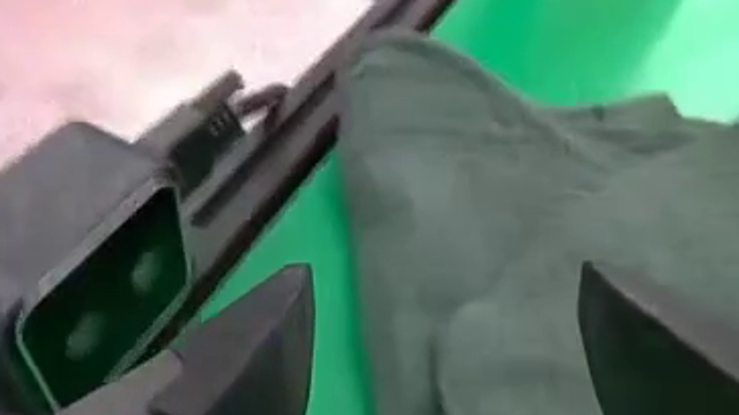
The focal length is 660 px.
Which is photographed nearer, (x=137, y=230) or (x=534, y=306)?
(x=137, y=230)

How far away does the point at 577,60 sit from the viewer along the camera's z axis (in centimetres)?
27.6

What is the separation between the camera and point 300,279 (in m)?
0.099

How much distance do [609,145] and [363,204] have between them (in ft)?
0.339

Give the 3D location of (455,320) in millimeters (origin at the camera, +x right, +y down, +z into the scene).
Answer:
(24, 31, 185)

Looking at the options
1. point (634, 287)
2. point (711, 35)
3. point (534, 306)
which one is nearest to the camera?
point (634, 287)

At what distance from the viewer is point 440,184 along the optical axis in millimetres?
216

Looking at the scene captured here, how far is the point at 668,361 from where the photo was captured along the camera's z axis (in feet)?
0.259

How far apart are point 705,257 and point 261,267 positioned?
143 mm

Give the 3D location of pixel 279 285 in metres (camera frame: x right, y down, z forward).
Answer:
(-0.013, 0.011, 0.096)

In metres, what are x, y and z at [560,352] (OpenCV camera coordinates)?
(0.054, 0.041, 0.185)

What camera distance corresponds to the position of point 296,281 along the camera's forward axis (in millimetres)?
98

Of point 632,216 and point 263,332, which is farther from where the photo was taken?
point 632,216

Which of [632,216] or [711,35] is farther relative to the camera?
[711,35]

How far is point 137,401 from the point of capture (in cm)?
6.3

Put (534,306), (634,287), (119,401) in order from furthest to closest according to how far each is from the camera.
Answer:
(534,306)
(634,287)
(119,401)

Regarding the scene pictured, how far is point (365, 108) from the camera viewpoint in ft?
0.757

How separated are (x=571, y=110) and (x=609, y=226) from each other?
0.188 ft

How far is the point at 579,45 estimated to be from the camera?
282mm

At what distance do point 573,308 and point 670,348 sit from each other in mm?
121

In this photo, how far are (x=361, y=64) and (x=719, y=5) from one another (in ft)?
0.653

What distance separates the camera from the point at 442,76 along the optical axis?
250 millimetres
